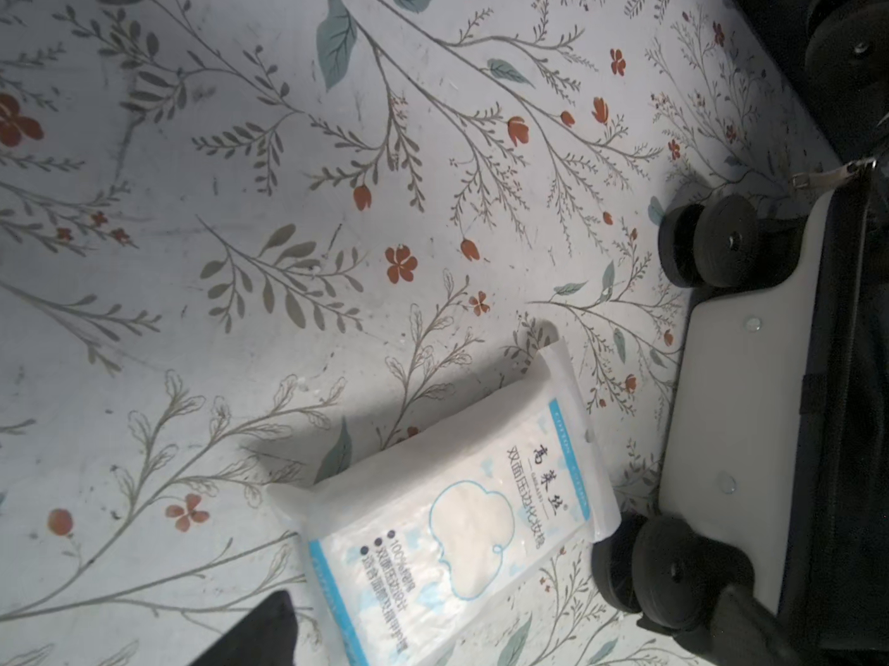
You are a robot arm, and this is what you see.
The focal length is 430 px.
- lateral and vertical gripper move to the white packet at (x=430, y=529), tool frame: Left by 3 cm and down by 4 cm
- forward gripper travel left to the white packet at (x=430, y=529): 7 cm
